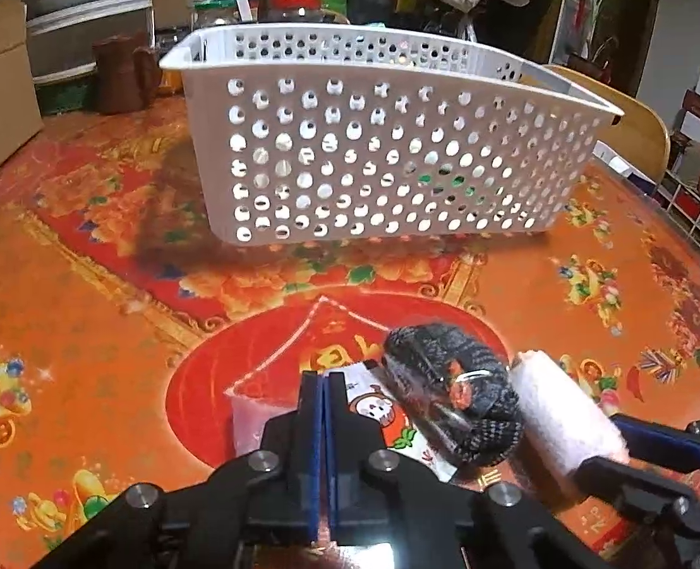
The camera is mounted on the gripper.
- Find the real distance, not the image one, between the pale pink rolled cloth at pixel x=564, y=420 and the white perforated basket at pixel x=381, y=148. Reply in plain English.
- About 0.159m, straight-line.
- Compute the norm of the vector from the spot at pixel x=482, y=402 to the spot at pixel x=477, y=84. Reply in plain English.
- About 0.153m.
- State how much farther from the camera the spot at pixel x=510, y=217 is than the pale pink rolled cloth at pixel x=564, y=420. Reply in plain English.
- Close to 0.124m.
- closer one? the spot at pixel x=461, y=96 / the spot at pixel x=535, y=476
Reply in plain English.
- The spot at pixel x=535, y=476, it seems.
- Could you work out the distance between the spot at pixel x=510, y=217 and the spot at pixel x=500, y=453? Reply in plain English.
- About 0.183m apart.
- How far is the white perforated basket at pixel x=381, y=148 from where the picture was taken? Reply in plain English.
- 0.195m.
